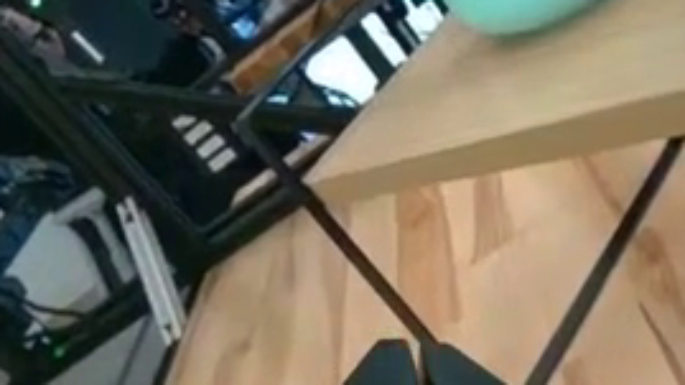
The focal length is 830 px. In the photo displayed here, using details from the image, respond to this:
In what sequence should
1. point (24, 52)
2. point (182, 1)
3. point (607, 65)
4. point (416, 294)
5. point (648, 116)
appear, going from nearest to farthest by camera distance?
point (648, 116)
point (607, 65)
point (416, 294)
point (24, 52)
point (182, 1)

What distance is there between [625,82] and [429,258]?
350 mm

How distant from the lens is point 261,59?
1.825 metres

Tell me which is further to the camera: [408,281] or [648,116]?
[408,281]

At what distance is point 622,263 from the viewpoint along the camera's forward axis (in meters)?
0.403

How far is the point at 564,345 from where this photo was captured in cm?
38.4

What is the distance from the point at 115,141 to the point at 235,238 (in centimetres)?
14.8

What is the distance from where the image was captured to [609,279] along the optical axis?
15.72 inches

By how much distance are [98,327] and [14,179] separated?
20.0 centimetres

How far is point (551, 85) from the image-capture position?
228mm

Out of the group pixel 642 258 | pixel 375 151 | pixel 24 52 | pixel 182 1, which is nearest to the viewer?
pixel 375 151

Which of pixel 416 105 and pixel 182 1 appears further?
pixel 182 1

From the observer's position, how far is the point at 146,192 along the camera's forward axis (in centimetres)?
81.0

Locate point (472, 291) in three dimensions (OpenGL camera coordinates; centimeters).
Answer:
(7.5, -5.7, -47.5)

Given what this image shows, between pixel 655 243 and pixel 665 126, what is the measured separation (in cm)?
23.2

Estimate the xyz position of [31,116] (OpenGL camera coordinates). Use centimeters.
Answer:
(-28.6, 7.0, -77.3)

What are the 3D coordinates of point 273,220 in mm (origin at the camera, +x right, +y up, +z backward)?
(-67, -28, -817)

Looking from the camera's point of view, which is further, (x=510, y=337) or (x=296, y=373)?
(x=296, y=373)

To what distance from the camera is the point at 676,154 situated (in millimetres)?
444

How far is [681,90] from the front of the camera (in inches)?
7.02

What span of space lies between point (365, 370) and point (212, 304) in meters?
0.672

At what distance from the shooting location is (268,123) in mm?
766

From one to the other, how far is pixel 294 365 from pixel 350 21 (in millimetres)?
1291
